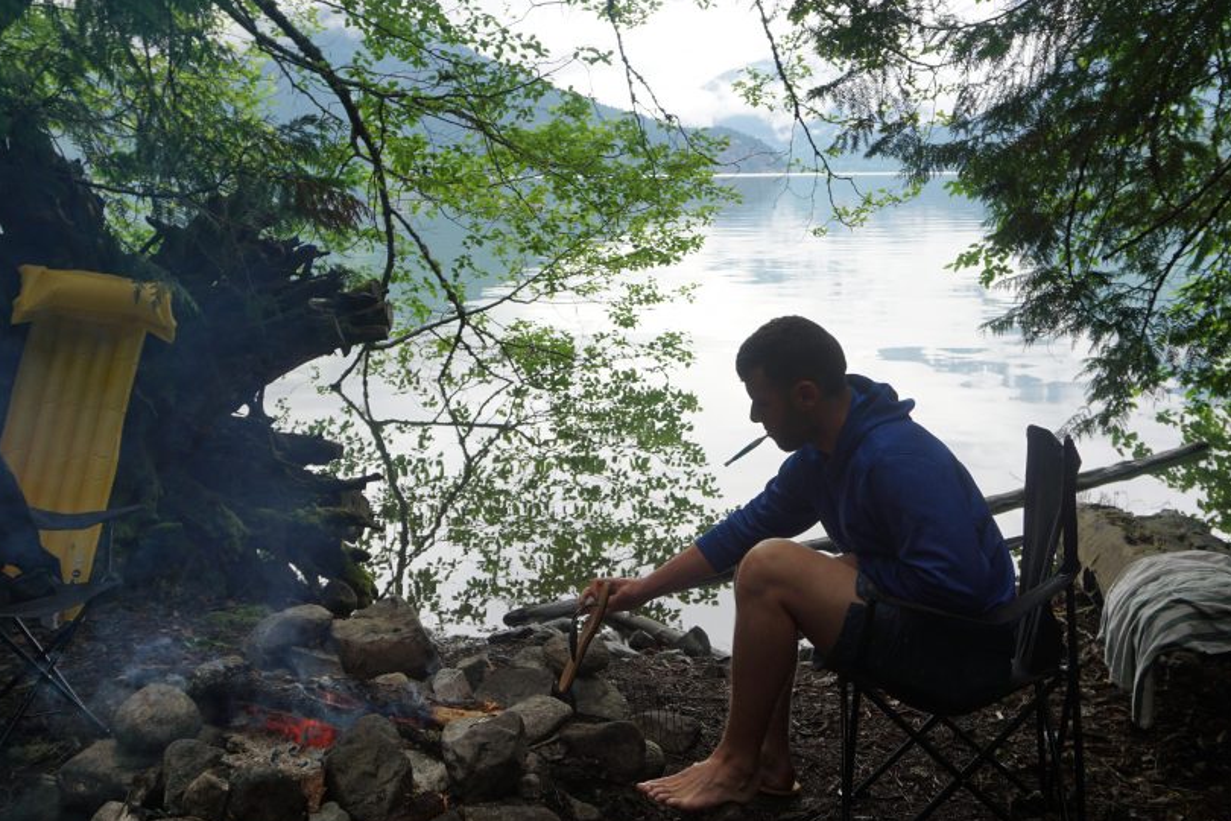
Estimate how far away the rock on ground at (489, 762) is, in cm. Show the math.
Edges: (484, 714), (484, 802)
True span ≈ 23.6 cm
Span in the image = 802 - 714 = 88 px
Focal length ≈ 950 px
Depth = focal length · true span / span in the image = 950 · 23.6 / 88 = 254.8 cm
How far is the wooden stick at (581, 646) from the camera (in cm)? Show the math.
Edges: (607, 584), (556, 688)
True span ≈ 32.6 cm
Span in the image = √((607 - 556)² + (688 - 584)²) = 116 px
Depth = focal length · true span / span in the image = 950 · 32.6 / 116 = 267.0 cm
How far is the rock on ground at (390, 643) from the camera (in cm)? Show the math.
Edges: (332, 643), (434, 643)
True span ≈ 35.1 cm
Span in the image = 434 - 332 = 102 px
Depth = focal length · true span / span in the image = 950 · 35.1 / 102 = 326.9 cm
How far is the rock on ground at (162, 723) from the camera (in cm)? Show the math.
Edges: (112, 719), (203, 719)
True span ≈ 24.5 cm
Span in the image = 203 - 112 = 91 px
Depth = focal length · true span / span in the image = 950 · 24.5 / 91 = 255.8 cm
